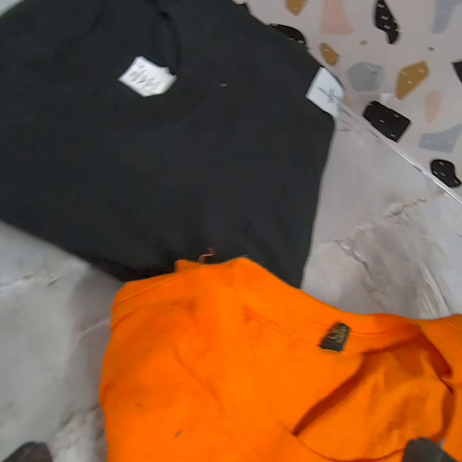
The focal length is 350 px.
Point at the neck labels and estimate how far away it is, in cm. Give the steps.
Location: (146, 76)
Edges: (130, 65), (166, 90)
Span in pixels = √((166 − 130)² + (90 − 65)²) = 44 px
True span ≈ 2.9 cm
Distance from the camera = focal length × true span ÷ span in pixels = 350 × 2.9 ÷ 44 = 23.1 cm
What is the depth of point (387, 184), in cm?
32.7
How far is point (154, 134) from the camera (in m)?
0.22
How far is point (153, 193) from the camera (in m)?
0.20
